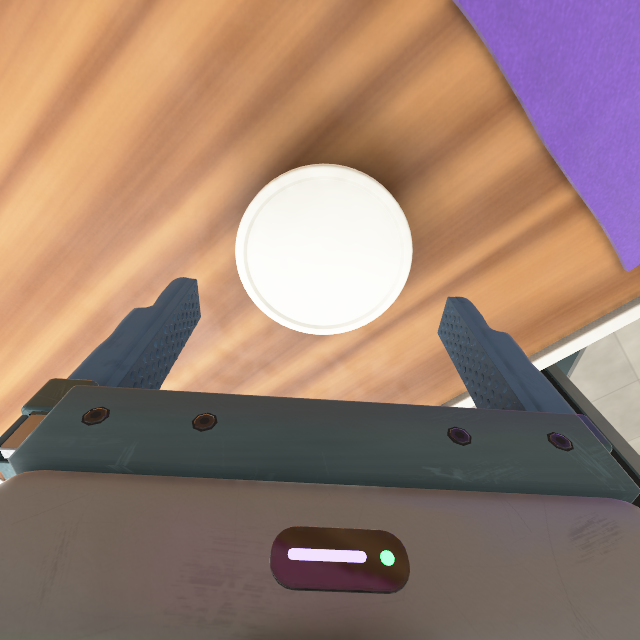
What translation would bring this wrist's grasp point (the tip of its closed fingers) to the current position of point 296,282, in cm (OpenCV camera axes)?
(-1.6, -1.7, 6.0)

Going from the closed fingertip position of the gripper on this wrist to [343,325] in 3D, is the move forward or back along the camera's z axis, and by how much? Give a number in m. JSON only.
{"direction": "forward", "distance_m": 0.075}

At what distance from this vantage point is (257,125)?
0.214 metres

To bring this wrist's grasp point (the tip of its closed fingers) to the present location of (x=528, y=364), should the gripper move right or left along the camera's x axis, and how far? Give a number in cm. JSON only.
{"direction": "right", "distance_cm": 6.8}

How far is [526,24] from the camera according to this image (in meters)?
0.186

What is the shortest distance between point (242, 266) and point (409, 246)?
0.100 meters

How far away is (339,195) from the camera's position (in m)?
0.197

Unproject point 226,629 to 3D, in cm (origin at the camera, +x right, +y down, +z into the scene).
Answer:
(-1.1, 3.6, 4.2)

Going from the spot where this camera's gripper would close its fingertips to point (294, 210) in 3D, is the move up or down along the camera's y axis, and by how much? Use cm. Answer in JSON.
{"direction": "up", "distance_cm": 5.6}

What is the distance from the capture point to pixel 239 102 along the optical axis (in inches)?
8.18

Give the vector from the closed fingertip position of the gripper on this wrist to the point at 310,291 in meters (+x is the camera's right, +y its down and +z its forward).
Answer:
(-0.007, -0.012, 0.063)

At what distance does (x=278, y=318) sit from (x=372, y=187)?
3.91 inches

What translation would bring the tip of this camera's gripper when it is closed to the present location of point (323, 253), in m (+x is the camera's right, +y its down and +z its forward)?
(0.001, -0.034, 0.050)

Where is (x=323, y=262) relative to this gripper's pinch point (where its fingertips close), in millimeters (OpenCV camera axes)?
(1, -29, 53)

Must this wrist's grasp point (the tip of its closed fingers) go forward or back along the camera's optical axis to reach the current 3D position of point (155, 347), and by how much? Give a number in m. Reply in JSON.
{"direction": "back", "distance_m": 0.046}

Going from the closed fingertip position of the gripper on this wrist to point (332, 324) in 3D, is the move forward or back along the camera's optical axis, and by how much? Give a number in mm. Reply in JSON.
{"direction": "forward", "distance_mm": 76}

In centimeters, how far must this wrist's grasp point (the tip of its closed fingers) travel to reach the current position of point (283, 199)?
7.3

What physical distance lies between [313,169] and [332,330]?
101mm

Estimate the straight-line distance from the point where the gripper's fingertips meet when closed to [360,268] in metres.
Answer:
0.065

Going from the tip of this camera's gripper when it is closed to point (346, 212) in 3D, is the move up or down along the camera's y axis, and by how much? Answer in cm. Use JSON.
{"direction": "up", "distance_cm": 5.5}
